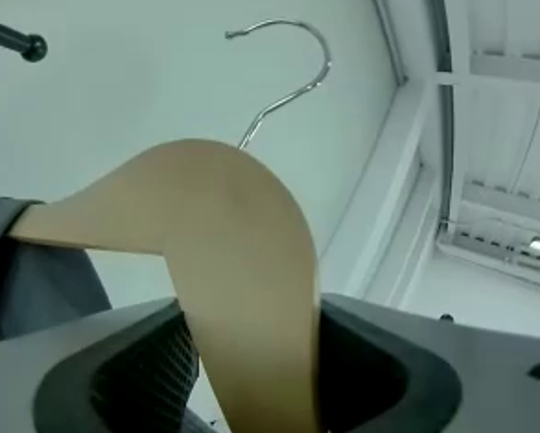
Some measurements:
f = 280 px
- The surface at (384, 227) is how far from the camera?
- 1.42 metres from the camera.
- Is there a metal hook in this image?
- yes
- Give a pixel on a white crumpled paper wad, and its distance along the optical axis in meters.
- No white crumpled paper wad in view, so I can't say.
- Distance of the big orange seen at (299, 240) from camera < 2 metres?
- I don't see the big orange anywhere in the frame.
